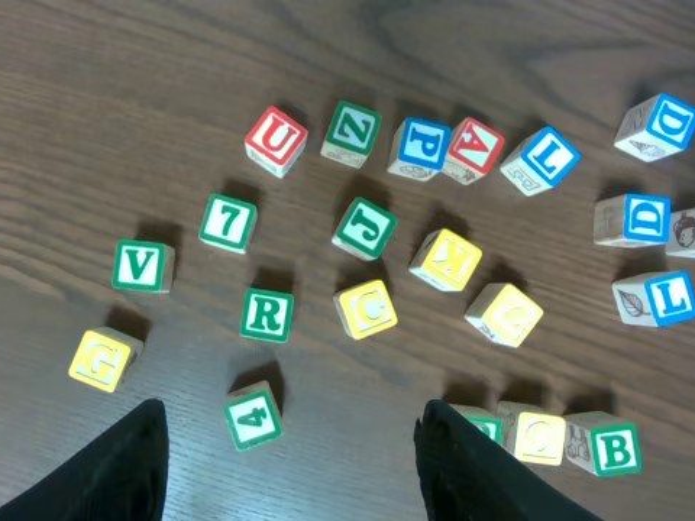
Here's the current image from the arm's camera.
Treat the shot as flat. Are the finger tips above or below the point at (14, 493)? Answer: above
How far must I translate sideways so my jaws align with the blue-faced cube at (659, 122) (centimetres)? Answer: right 24.4 centimetres
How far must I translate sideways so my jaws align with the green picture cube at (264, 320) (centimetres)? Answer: left 1.5 centimetres
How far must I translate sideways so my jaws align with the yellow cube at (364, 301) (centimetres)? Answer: right 4.7 centimetres
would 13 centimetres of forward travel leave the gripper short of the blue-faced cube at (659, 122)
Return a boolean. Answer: true
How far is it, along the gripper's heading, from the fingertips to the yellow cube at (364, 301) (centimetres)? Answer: around 18.0 centimetres
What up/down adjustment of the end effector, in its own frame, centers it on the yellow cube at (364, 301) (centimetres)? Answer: down 7.9 centimetres
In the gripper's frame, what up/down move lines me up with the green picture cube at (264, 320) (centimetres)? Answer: down 8.8 centimetres
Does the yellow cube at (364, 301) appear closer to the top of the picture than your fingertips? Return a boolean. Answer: true
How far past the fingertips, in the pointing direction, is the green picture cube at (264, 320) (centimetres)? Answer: around 17.3 centimetres
